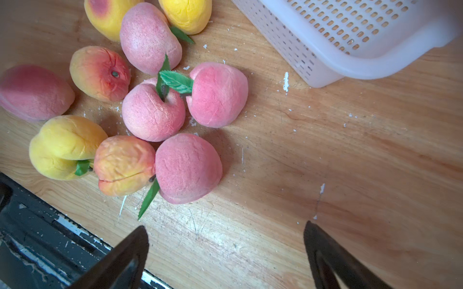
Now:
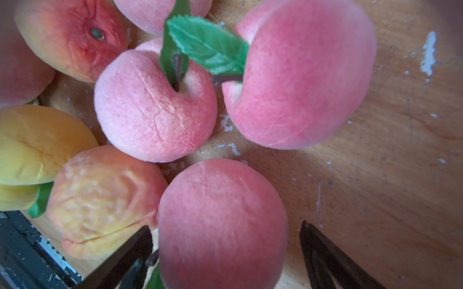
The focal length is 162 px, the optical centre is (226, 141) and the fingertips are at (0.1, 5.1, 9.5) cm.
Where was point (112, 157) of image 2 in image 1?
[128, 138]
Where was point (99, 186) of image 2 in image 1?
[123, 150]
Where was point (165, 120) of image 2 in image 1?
[158, 114]
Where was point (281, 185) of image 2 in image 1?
[223, 152]
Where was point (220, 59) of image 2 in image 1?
[183, 87]
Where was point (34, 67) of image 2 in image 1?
[66, 94]
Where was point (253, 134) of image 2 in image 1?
[200, 118]
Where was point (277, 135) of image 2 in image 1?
[208, 117]
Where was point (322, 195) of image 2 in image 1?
[244, 154]
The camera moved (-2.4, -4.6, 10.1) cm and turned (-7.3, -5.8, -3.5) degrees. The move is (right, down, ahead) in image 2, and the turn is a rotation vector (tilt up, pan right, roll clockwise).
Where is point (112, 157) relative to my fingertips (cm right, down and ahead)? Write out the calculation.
Match in image 1: (128, 138)
Lens distortion: small
Without the rotation = (128, 138) rotated by (7.3, 5.8, 3.5) degrees = (149, 113)
Shift in y = 113 − 157 = -44 px
Pixels from centre = 113 − 141 = -28 px
Depth = (focal length × move down − pixels from centre × move ahead) / shift = (162 × (-4.6) − (-28) × 10.1) / (-44) = (-745.2 − (-282.8)) / (-44) = -462.4 / (-44) = 10.5 cm
Right of the camera = (x − centre x) × depth / focal length = (112 − 226) × 10.5 / 162 = -7.4 cm
Down from the camera = (y − centre y) × depth / focal length = (157 − 141) × 10.5 / 162 = 1.0 cm
From the fingertips = (right, down, depth) − fingertips = (-7.4, 1.0, 10.5) − (0.1, 5.1, 9.5) = (-7.5, -4.1, 1.0) cm
Between the fingers? no
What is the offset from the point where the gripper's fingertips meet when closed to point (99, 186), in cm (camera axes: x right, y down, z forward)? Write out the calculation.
Match in image 1: (123, 150)
Lens distortion: small
Without the rotation = (123, 150) rotated by (7.3, 5.8, 3.5) degrees = (145, 124)
Shift in y = 124 − 186 = -62 px
Pixels from centre = 124 − 141 = -17 px
Depth = (focal length × move down − pixels from centre × move ahead) / shift = (162 × (-4.6) − (-17) × 10.1) / (-62) = (-745.2 − (-171.7)) / (-62) = -573.5 / (-62) = 9.2 cm
Right of the camera ≈ -7.2 cm
Down from the camera ≈ 2.4 cm
From the fingertips = (right, down, depth) − fingertips = (-7.2, 2.4, 9.2) − (0.1, 5.1, 9.5) = (-7.3, -2.7, -0.3) cm
Between the fingers? no
